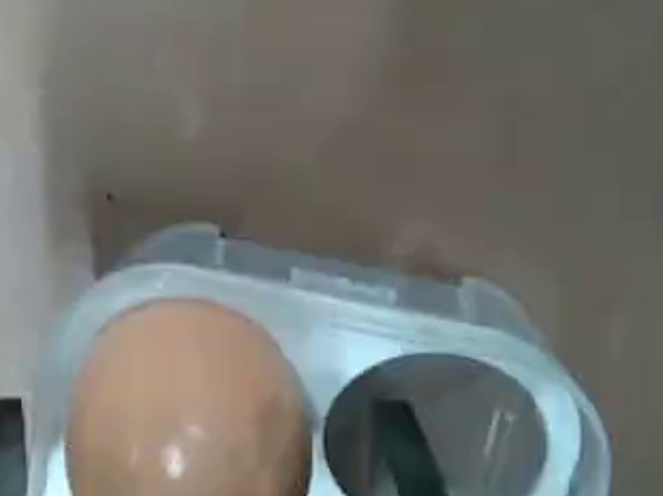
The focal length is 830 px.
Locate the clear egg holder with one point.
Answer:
(501, 390)

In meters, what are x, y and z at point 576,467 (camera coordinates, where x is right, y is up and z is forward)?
(0.043, -0.038, 0.156)

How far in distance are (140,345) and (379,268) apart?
6.5 centimetres

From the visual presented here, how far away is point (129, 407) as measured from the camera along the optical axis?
12.7 centimetres

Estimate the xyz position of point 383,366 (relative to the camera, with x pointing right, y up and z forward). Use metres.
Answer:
(0.010, -0.023, 0.165)

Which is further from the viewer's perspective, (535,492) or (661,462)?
(661,462)

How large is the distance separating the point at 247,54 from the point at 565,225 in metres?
0.076

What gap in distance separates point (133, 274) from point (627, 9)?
0.109m

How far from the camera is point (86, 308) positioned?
14.0 centimetres

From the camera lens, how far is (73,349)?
0.142 metres

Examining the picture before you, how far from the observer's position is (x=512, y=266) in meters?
0.183

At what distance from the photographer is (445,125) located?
0.569 feet

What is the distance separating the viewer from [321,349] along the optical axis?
0.474 feet

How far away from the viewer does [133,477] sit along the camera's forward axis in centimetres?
12.5

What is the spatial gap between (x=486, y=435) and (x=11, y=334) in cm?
10.7

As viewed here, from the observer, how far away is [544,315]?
18.6cm

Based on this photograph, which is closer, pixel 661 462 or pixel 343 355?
pixel 343 355

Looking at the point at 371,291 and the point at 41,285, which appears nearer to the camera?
the point at 371,291
